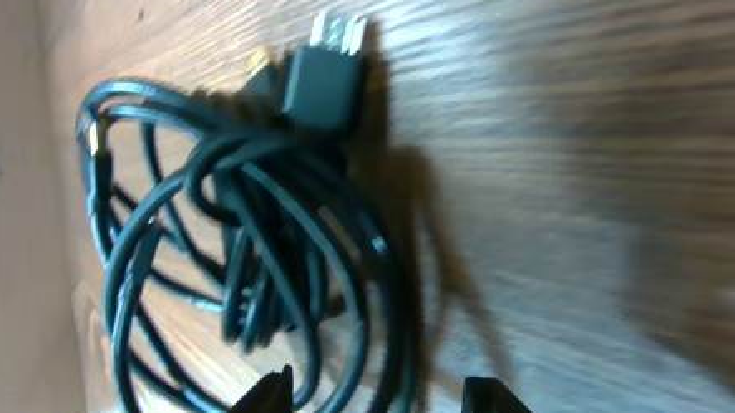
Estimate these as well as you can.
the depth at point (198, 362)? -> The camera is 324 millimeters from point (198, 362).
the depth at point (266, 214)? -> The camera is 156 millimeters from point (266, 214).
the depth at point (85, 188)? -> The camera is 561 millimeters from point (85, 188).
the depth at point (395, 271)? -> The camera is 148 millimeters from point (395, 271).
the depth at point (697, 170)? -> The camera is 88 millimeters from point (697, 170).
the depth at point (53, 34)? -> The camera is 613 millimeters from point (53, 34).
